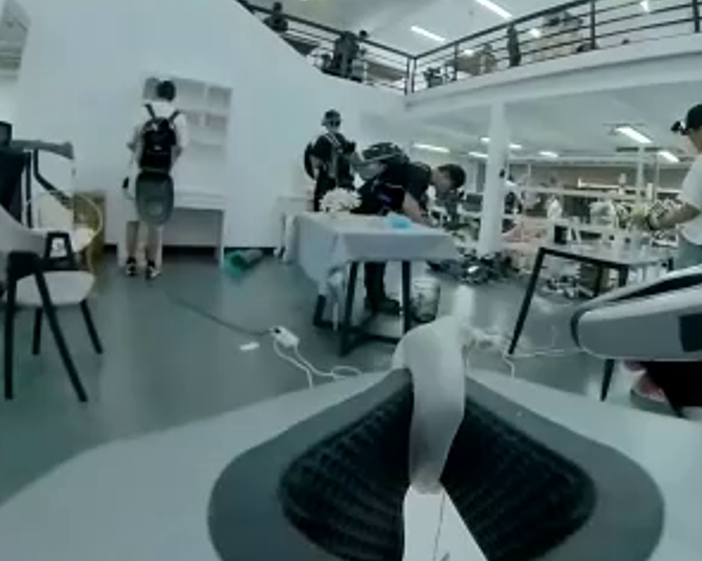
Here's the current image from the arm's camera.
Input: How far away from the viewer does the point at [155, 70] sit?
Output: roughly 11.0 feet
Input: Estimate depth: the point at [110, 207].
Output: roughly 11.9 feet
Input: How much is the distance from the point at [550, 343] to the point at [593, 34]?
Output: roughly 13.7 feet
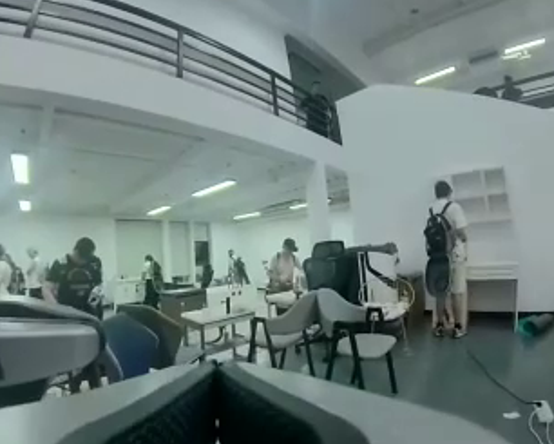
Input: How far away from the viewer does the point at [366, 37] sit?
Output: roughly 19.6 feet
Input: Estimate depth: the point at [239, 133].
Output: roughly 10.0 feet
Input: How much is the distance from the point at [46, 67] to the point at [239, 133]?
Output: roughly 6.8 feet
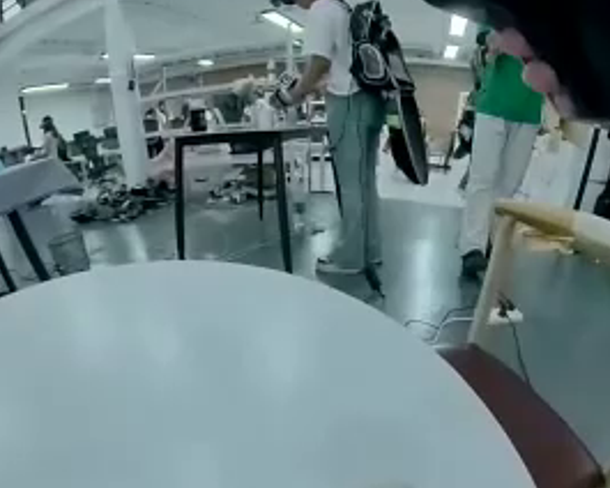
Input: How far away from the viewer does the point at [247, 86] sit?
Output: roughly 8.0 feet
Input: Estimate depth: the point at [231, 134].
Output: roughly 5.7 feet
Input: How much is the distance from the point at [339, 102] to the point at [169, 208]?
Output: roughly 8.8 feet
